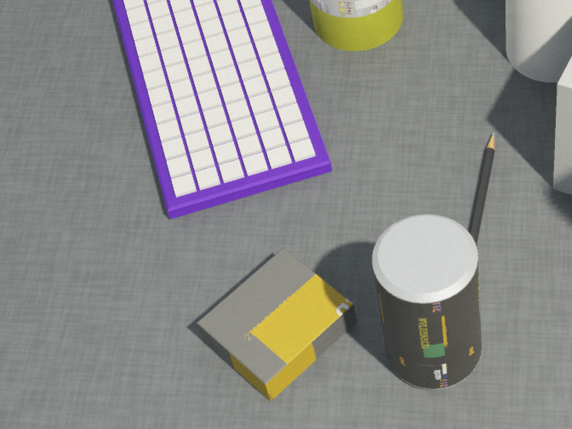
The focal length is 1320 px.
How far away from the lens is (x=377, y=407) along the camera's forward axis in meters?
0.900

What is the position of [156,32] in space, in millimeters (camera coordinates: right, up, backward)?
(-109, 152, -1111)

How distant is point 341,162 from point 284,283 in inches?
5.25

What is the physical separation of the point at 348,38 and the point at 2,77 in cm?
29.8

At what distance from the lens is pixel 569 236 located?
3.142ft

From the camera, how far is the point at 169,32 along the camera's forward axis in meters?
1.109

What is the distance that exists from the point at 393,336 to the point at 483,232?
148 millimetres

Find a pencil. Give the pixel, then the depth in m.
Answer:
(482, 190), 0.983 m

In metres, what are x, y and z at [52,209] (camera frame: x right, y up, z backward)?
(-0.183, 0.004, -1.039)

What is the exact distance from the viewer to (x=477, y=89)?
1049mm

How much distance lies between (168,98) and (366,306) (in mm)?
250

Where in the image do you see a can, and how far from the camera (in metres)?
(429,300), 0.805 metres

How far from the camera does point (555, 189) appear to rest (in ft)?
3.224

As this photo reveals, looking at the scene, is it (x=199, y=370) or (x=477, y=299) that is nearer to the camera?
(x=477, y=299)

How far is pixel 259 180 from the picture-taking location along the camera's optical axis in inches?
39.75

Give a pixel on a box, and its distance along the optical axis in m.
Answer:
(277,323), 0.919 m

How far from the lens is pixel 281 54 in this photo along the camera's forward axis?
1081 mm

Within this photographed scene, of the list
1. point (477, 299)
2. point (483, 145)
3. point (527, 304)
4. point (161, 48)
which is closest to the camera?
point (477, 299)

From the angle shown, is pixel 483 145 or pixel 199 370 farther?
pixel 483 145

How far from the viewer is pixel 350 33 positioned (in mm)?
1074
